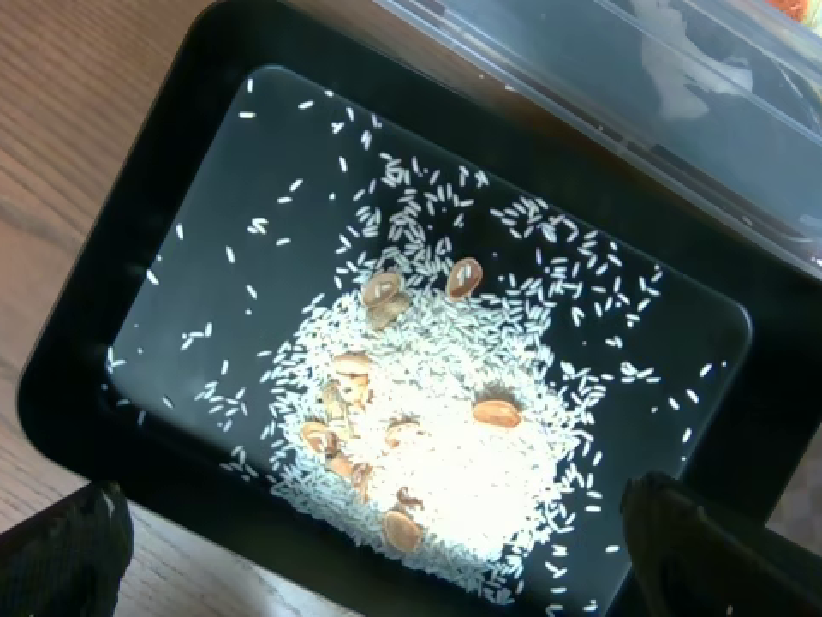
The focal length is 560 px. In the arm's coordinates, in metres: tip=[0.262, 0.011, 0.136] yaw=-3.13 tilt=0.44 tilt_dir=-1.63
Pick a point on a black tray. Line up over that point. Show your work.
Black tray: pixel (785, 311)
Going straight down, the gripper lands at: (359, 382)
Gap right in the image ≈ 0.171 m
Gap up in the image ≈ 0.032 m
Image right, in the arm's axes = (cos(yaw), sin(yaw)) = (cos(-3.13), sin(-3.13)) = (-1.000, -0.012)
Image up, in the arm's axes = (-sin(yaw), cos(yaw)) = (0.012, -1.000)
Move = gap right × image right + gap up × image up = 0.171 × (-1.000, -0.012) + 0.032 × (0.012, -1.000) = (-0.171, -0.034) m
Goal = tip + move = (0.262, 0.011) + (-0.171, -0.034) = (0.091, -0.023) m
Length of the move = √((-0.171)² + (-0.034)²) = 0.174 m
Lined up before moving (within 0.02 m)? 0.174 ≥ 0.02, so no
